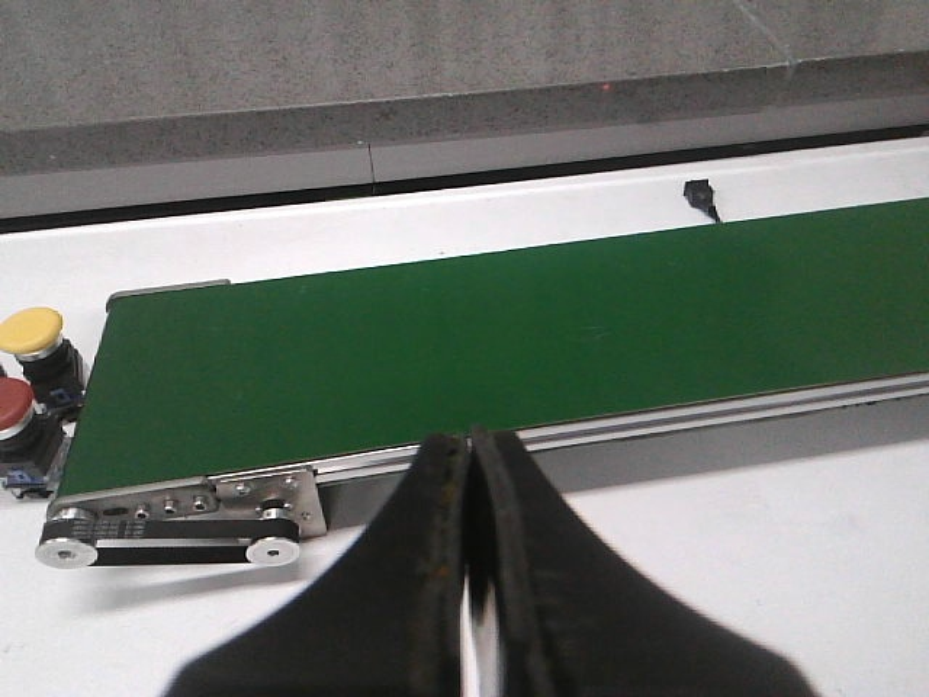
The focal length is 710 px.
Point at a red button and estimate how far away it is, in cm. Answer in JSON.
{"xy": [16, 413], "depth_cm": 39.7}
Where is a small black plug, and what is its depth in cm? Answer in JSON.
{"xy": [701, 192], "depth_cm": 62.5}
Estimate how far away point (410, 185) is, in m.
0.661
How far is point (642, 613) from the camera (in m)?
0.066
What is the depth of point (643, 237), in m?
0.493
